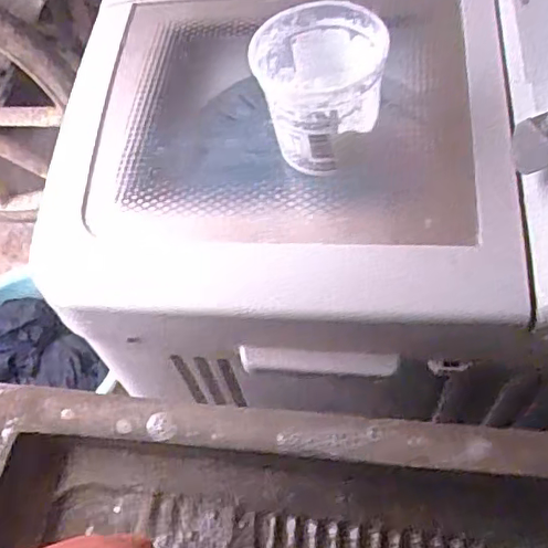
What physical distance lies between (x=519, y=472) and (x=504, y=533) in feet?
0.20

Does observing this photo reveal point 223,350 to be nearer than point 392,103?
Yes

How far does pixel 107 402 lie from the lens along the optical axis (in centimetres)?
44.5

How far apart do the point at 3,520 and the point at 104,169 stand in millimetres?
270

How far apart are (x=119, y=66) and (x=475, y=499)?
47.0cm

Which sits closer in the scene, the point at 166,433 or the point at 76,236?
the point at 166,433

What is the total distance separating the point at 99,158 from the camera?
20.71 inches

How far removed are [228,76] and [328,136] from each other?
0.718 ft

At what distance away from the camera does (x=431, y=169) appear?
461mm

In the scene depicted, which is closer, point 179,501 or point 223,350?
point 179,501

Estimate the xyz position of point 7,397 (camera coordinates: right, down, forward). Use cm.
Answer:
(-19.0, 8.7, 45.5)

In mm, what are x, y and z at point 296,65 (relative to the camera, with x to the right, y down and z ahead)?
(17, -154, 470)

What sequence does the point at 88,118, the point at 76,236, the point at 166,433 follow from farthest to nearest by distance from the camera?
1. the point at 88,118
2. the point at 76,236
3. the point at 166,433

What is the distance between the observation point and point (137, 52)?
0.59 meters

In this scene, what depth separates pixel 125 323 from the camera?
46.4 cm

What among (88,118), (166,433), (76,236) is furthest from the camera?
(88,118)

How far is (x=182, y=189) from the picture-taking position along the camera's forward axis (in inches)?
19.55

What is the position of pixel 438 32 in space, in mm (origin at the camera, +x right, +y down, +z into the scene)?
(147, -216, 564)

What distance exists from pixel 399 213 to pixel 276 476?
0.20m

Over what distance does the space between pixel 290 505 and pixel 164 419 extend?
106 mm

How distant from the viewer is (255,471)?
451 mm

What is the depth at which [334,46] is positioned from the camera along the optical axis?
1.496 feet

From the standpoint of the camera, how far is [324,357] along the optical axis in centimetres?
45.9
